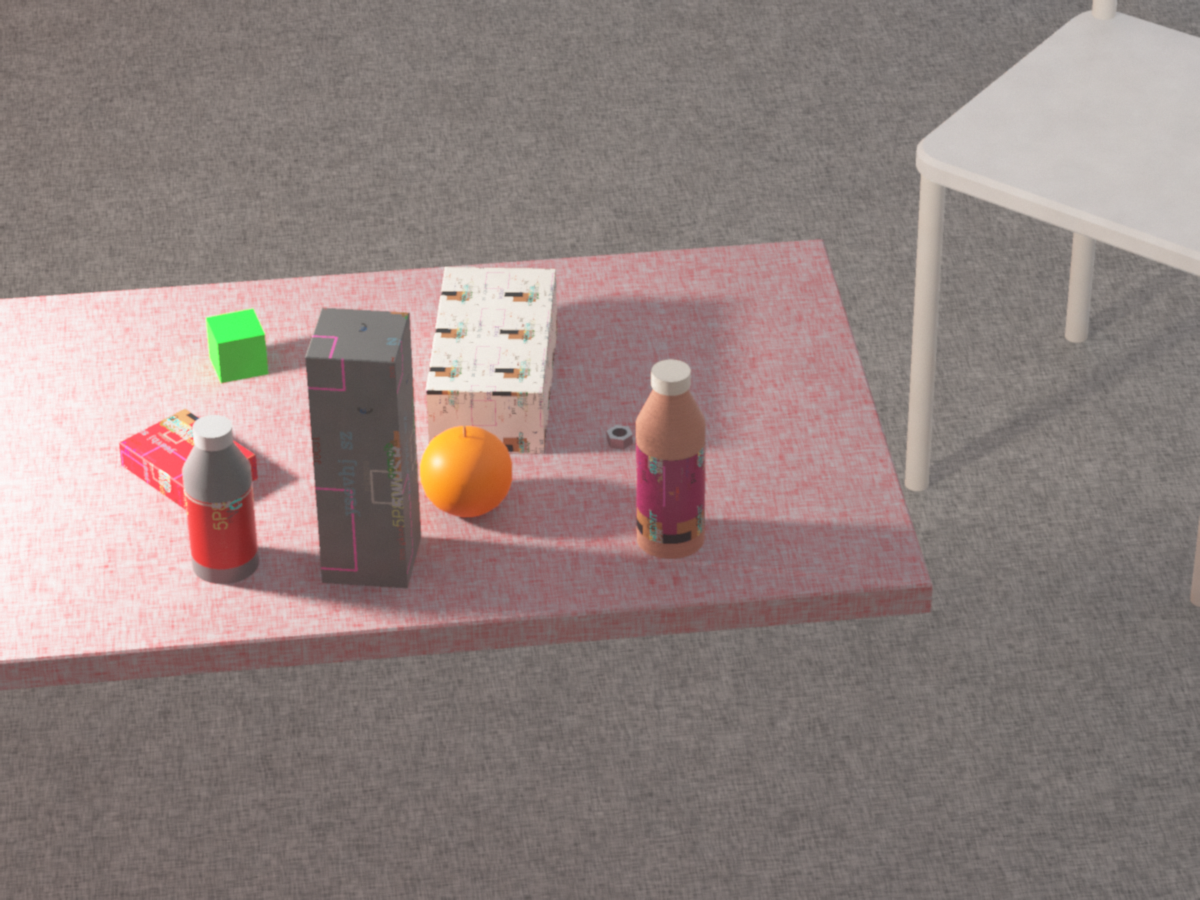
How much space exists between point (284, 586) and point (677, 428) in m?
0.335

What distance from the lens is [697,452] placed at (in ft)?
8.800

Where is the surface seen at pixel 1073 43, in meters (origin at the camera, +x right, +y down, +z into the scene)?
(0.551, -0.473, 4.007)

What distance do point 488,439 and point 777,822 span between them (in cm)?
98.6

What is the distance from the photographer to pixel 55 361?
2.964m

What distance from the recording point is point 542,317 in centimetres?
289.8

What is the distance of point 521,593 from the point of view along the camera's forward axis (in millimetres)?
2699

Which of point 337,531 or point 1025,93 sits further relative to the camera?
point 1025,93

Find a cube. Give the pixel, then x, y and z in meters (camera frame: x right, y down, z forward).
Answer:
(237, 345), at (-0.307, -0.089, 2.918)

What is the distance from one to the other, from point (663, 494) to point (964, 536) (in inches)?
53.67

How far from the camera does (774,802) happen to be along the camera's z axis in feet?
11.935

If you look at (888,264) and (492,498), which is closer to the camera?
(492,498)

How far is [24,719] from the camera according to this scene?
12.334 ft

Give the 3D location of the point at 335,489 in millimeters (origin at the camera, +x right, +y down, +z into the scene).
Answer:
(-204, 30, 2655)

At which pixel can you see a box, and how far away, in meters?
(494, 354), 2.855 meters

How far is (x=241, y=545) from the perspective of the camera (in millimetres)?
2697

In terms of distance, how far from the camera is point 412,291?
3046mm

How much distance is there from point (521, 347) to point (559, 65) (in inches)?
82.14

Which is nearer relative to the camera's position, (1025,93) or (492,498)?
(492,498)
